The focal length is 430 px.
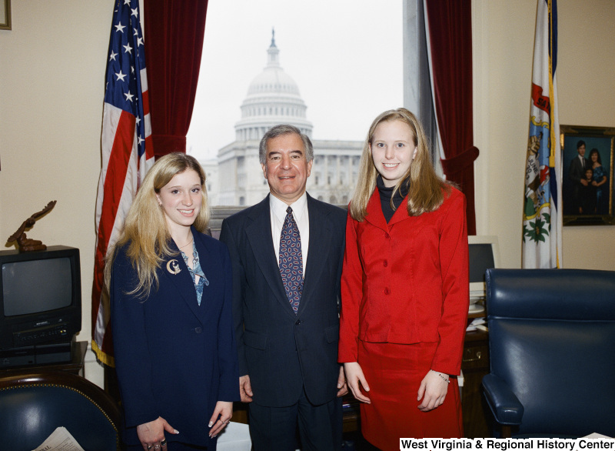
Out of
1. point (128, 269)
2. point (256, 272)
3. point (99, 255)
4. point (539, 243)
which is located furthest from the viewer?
point (539, 243)

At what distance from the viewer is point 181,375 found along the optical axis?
1569 millimetres

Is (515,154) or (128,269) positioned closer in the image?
(128,269)

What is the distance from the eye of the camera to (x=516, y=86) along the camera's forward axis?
358cm

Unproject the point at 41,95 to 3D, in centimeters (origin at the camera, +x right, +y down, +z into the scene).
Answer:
(-169, -83, 274)

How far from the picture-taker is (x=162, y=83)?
2.85 m

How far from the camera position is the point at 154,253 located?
162cm

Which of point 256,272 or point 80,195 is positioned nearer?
point 256,272

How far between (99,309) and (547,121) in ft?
11.0

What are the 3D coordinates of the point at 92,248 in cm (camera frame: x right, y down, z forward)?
(-142, 15, 285)

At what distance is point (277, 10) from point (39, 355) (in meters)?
2.90

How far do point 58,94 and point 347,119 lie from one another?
2.10 metres

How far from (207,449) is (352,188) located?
245cm

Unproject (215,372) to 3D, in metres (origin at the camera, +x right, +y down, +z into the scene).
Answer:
(-0.36, 0.57, 1.67)

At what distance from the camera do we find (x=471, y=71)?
11.3 ft

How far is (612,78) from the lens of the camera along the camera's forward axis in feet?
12.3

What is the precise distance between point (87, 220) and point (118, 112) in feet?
2.47

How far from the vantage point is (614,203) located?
3.74 meters

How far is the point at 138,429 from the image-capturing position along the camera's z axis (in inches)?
60.5

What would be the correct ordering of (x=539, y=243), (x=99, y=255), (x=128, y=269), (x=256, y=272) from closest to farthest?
(x=128, y=269), (x=256, y=272), (x=99, y=255), (x=539, y=243)

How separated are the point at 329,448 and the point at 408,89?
2857 millimetres

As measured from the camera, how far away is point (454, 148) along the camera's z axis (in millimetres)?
3379

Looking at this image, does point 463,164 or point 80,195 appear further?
point 463,164
